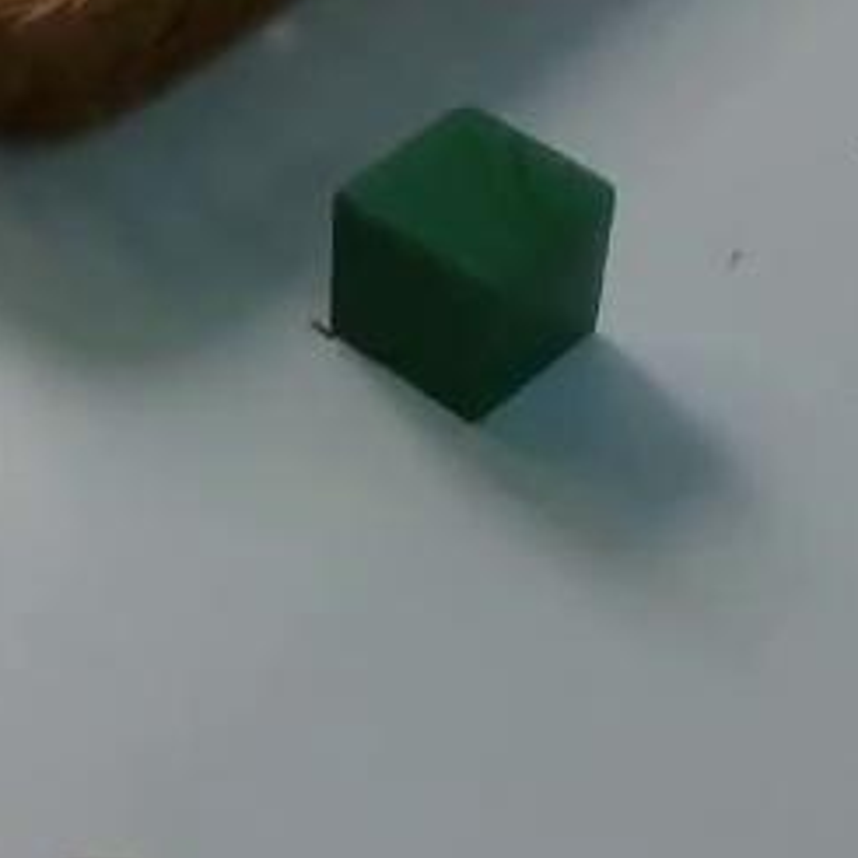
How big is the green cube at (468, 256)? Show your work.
Actual span ~ 6.6 cm
Opposite edges: (396, 371), (540, 143)
Span in the image = sqrt((540 - 396)**2 + (371 - 143)**2) = 270 px
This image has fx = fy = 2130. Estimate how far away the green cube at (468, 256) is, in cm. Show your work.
Depth = focal length * actual span / span in the image = 2130 * 6.6 / 270 = 52.1 cm
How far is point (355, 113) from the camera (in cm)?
61.4
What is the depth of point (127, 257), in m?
0.576
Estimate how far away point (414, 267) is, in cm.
50.8
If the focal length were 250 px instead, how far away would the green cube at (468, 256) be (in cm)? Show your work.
Depth = focal length * actual span / span in the image = 250 * 6.6 / 270 = 6.1 cm
